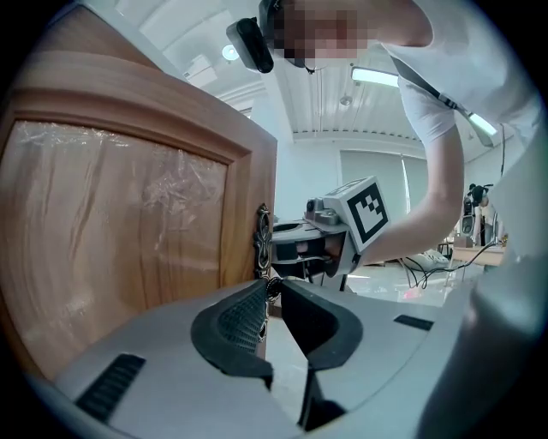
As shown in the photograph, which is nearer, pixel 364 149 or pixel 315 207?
pixel 315 207

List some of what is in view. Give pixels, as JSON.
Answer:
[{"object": "door panel", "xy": [129, 231]}, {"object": "ornate door handle", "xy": [263, 239]}]

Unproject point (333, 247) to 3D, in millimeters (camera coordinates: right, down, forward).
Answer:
(76, 38, 157)

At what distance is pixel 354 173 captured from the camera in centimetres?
271.5

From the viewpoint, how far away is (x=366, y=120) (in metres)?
2.122

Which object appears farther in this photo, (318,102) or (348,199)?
(318,102)

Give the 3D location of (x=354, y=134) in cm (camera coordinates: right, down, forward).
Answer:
(197.9, -208.5, 256.7)

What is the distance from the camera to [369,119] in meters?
2.071

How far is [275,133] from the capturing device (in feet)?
10.506

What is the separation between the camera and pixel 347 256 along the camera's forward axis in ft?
0.489

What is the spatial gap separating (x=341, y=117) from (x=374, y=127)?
91.4 cm

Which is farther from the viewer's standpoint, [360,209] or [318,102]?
[318,102]

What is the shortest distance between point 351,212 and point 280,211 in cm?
286.3

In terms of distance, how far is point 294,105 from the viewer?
7.088ft

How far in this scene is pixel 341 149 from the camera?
9.060ft

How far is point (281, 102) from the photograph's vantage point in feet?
6.054

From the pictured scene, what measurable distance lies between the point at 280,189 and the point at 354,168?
6.165 feet

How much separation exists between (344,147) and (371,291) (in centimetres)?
332.6
